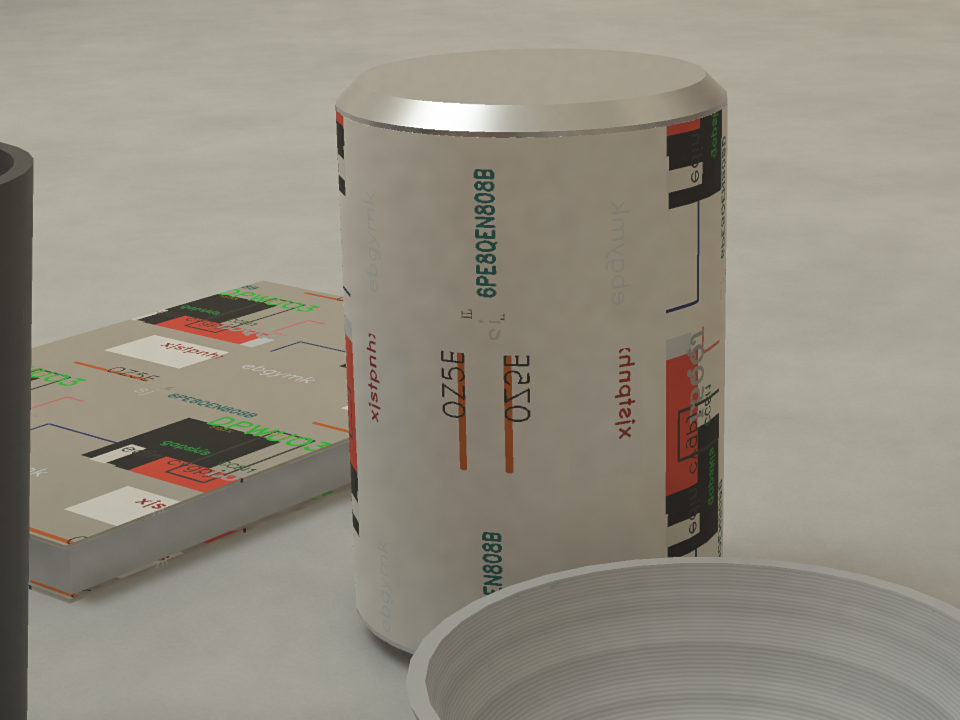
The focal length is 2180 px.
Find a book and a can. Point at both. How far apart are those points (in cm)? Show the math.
Book: pixel (182, 432), depth ≈ 51.9 cm
Can: pixel (529, 321), depth ≈ 38.7 cm
Offset across the image ≈ 8.3 cm
Depth offset = 51.9 − 38.7 = 13.2 cm
Straight-line distance = √(offset across the image² + depth offset²) = √(8.3² + 13.2²) = 15.6 cm
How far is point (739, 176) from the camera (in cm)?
84.9
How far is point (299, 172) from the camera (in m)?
0.875
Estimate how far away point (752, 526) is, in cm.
48.8
